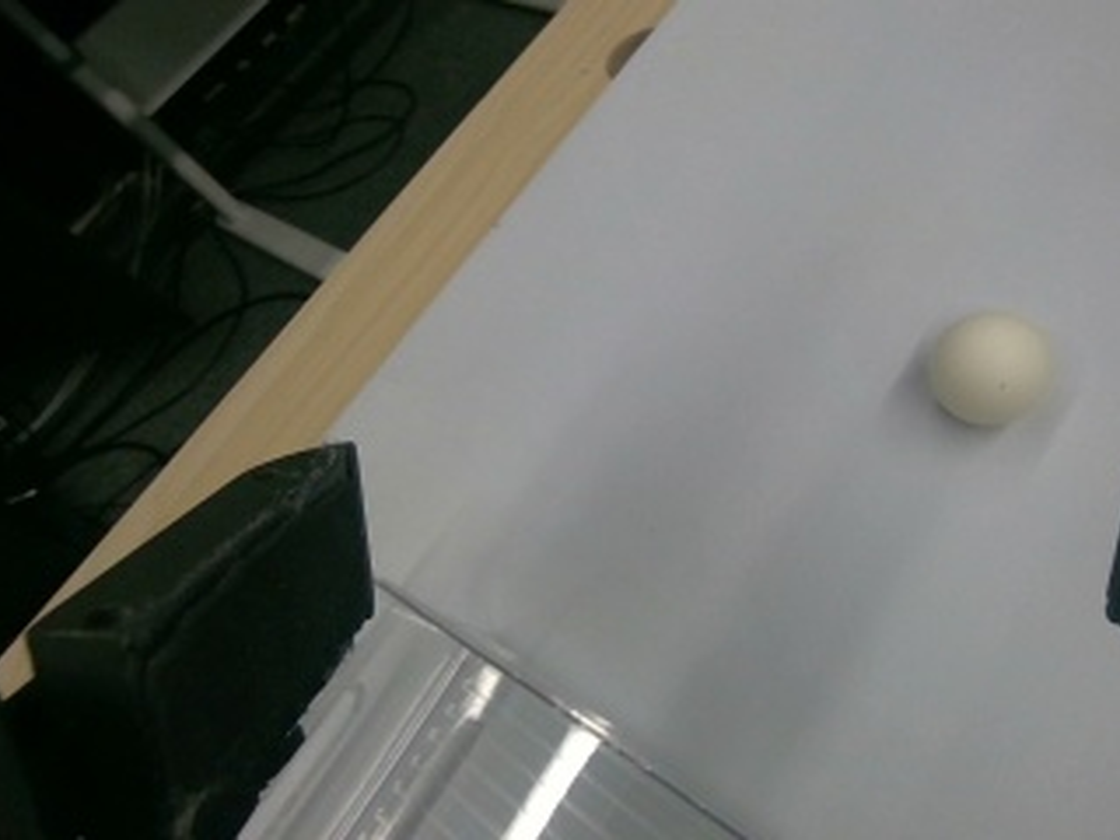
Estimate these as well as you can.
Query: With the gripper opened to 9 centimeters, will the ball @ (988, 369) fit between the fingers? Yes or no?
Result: yes
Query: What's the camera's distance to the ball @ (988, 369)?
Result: 25 centimeters
